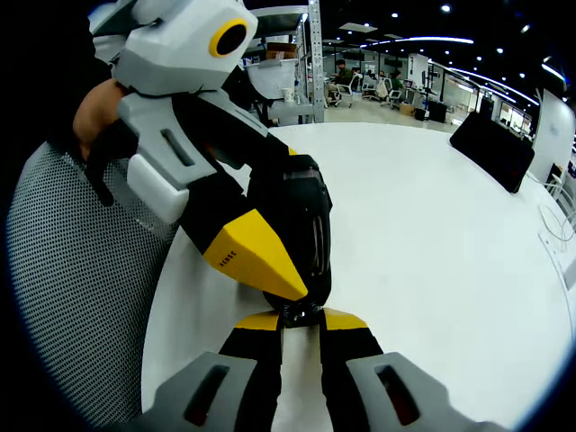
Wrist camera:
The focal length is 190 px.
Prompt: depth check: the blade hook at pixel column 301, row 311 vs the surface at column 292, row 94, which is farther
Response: The surface at column 292, row 94.

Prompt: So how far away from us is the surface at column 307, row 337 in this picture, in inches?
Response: Looks like 4.3 in.

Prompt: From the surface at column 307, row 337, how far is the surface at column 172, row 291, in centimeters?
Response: Approximately 12.4 cm.

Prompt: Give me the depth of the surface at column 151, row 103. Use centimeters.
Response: About 6.4 cm.

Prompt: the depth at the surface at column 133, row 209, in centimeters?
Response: Roughly 16.2 cm.

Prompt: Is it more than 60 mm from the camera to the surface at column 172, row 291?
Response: yes

